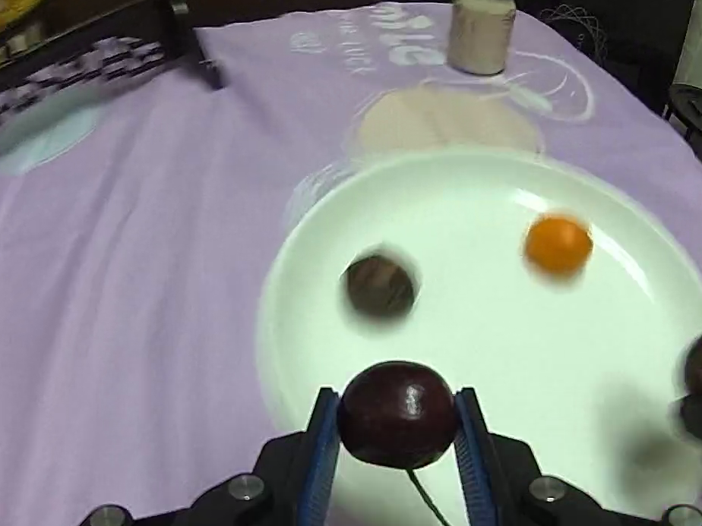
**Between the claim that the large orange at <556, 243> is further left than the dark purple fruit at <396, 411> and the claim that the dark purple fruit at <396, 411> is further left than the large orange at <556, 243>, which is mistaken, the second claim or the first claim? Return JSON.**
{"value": "the first claim"}

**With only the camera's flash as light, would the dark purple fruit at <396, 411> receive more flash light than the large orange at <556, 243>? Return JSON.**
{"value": "yes"}

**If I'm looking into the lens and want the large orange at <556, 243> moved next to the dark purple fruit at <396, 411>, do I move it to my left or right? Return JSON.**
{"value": "right"}

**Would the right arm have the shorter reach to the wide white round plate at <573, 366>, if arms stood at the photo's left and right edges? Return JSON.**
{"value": "yes"}

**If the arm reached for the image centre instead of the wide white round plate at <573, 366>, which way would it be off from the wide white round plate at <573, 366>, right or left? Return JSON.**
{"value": "left"}

